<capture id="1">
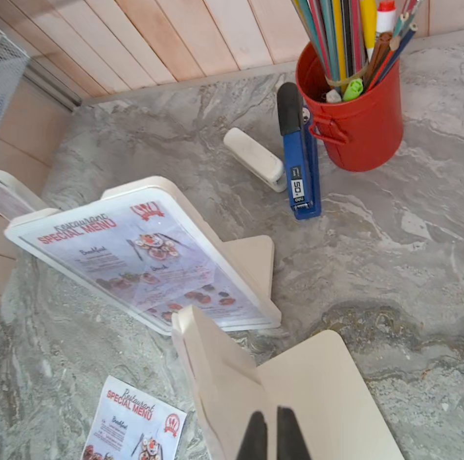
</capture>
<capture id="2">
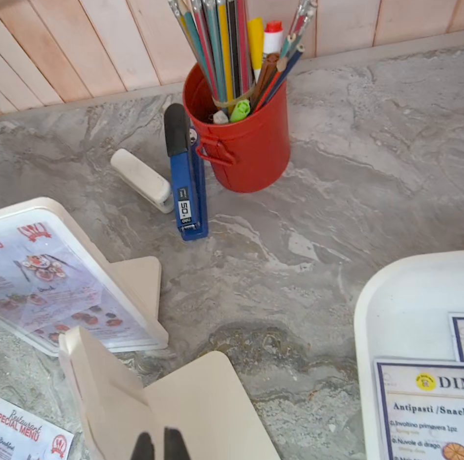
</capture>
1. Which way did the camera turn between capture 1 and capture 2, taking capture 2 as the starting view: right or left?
left
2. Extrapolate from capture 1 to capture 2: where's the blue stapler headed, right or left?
left
